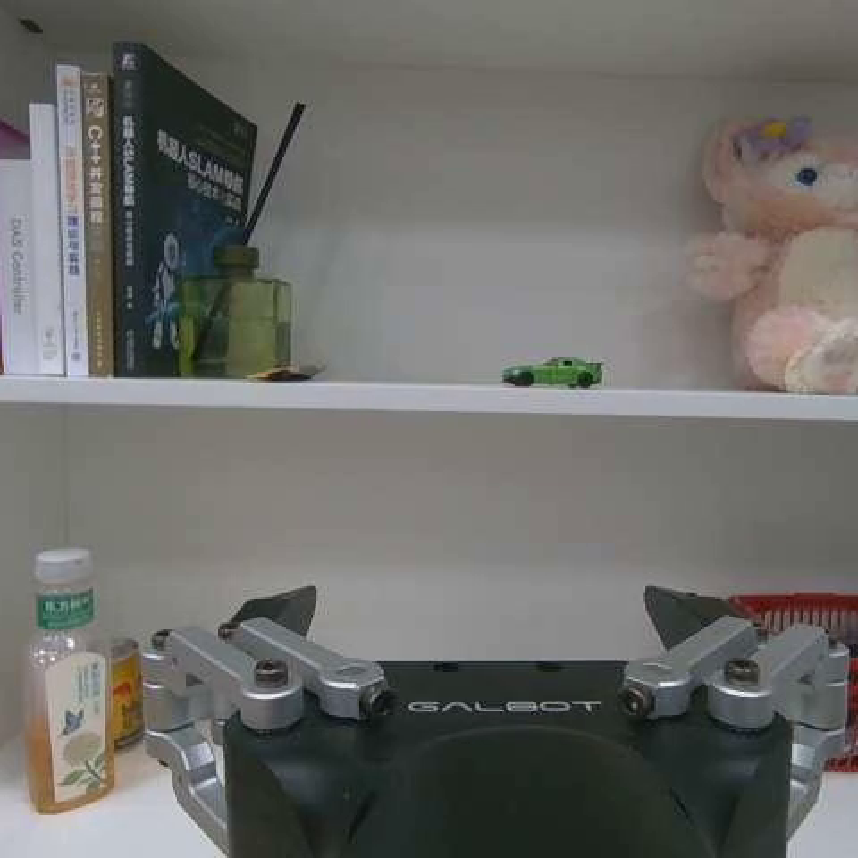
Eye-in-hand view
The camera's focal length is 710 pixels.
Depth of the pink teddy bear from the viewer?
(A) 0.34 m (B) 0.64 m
(B)
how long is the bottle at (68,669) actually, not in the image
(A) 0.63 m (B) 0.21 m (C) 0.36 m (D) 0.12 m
(B)
